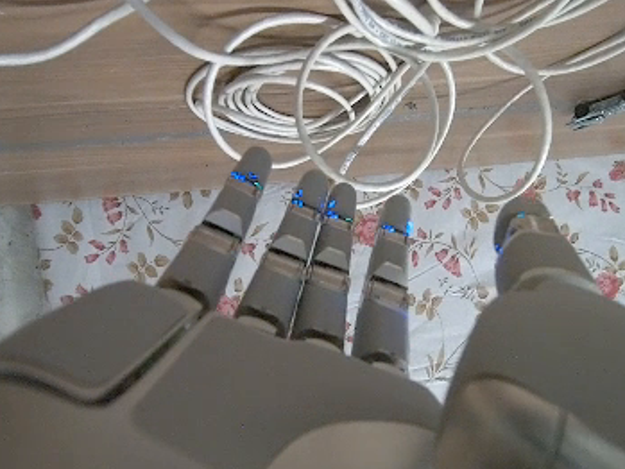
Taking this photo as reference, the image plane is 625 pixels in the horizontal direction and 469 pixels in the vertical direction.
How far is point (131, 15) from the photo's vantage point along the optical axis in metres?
0.244

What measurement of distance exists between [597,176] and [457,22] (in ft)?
2.083

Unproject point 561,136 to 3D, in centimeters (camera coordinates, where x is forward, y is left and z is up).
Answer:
(56.8, -36.7, 13.2)

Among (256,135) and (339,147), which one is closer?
(256,135)

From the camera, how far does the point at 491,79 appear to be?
0.362 m

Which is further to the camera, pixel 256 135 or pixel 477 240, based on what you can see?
pixel 477 240

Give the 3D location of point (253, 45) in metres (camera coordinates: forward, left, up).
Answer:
(0.284, 0.039, 0.120)

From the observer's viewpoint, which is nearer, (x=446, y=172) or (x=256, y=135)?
(x=256, y=135)

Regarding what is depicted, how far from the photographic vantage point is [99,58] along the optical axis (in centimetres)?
28.6

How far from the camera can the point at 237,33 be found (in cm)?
24.8

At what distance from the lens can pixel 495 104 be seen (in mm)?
424

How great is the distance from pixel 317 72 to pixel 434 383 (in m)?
0.552

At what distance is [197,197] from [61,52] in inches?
18.19

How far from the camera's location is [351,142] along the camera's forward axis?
0.498 meters

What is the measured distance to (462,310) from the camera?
690 millimetres

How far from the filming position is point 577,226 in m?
0.696

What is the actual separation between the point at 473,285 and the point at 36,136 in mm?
648

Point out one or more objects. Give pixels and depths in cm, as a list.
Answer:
- small toy car (606, 102): 42.2 cm
